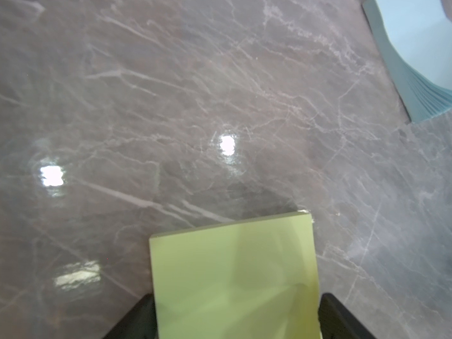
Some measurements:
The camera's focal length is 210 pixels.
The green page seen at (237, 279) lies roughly 1.3 centimeters from the fingertips.
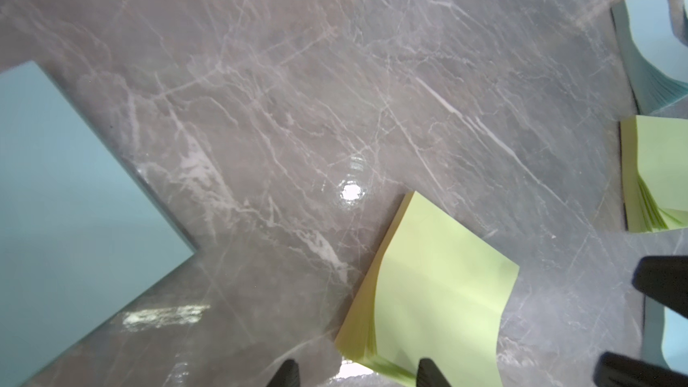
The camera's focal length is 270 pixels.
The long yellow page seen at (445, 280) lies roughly 5.9 centimeters from the fingertips.
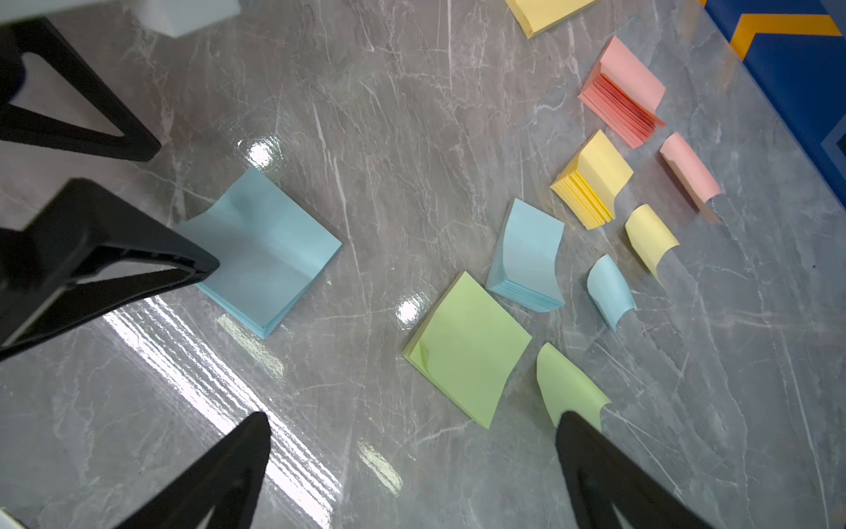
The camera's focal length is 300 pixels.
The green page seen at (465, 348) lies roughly 13.2 centimeters from the fingertips.
